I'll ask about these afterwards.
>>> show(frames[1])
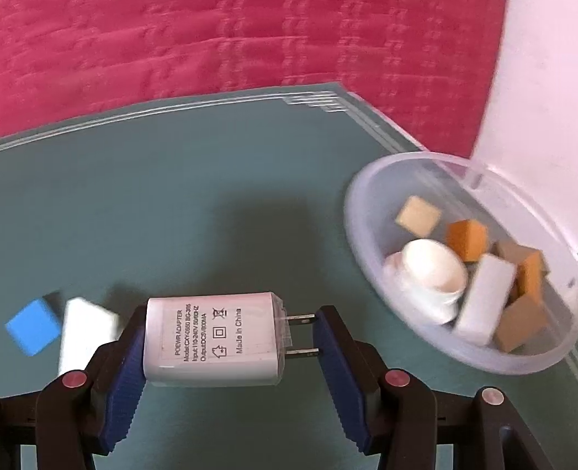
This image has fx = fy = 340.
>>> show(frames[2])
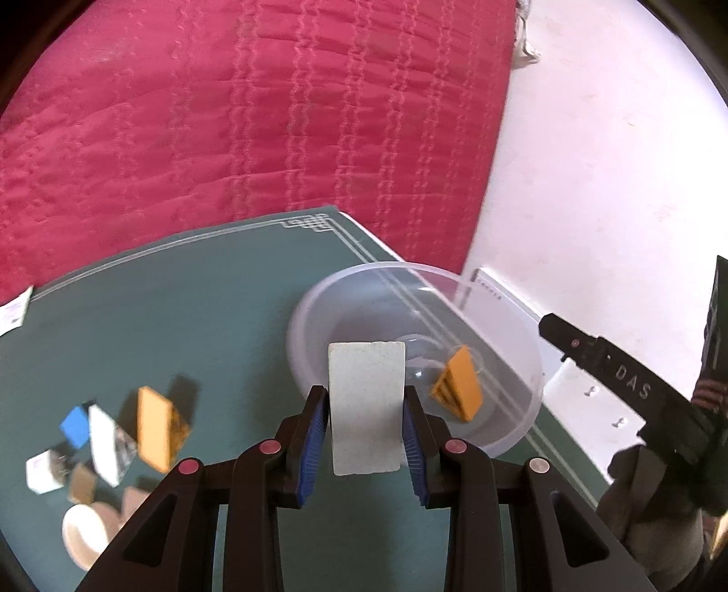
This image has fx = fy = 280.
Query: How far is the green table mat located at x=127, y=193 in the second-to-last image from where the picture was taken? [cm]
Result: about 27.9 cm
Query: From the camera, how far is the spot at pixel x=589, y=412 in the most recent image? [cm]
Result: about 60.5 cm
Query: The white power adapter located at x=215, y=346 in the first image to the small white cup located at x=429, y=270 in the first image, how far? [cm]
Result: about 16.5 cm
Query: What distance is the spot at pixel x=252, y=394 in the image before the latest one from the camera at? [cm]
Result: about 17.2 cm
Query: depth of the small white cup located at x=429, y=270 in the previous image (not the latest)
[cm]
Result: about 21.4 cm
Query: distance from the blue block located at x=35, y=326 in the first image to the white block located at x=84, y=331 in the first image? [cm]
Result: about 5.2 cm
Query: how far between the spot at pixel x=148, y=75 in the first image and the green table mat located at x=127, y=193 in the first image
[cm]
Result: about 22.5 cm
